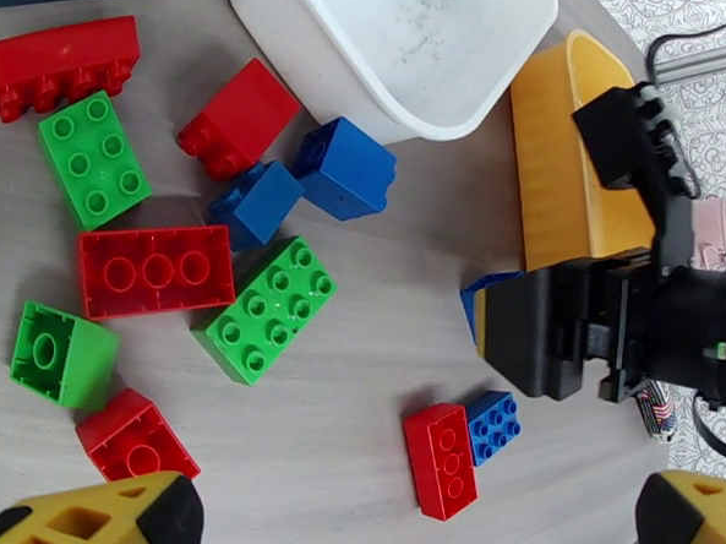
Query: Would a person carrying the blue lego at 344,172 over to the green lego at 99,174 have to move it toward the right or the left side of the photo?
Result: left
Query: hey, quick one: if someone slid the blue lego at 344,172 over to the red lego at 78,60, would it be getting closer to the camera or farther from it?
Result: closer
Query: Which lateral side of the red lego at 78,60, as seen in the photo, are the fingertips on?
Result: right
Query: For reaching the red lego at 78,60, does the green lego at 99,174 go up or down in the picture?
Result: up
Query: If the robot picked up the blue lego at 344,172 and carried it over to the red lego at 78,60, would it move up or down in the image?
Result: up
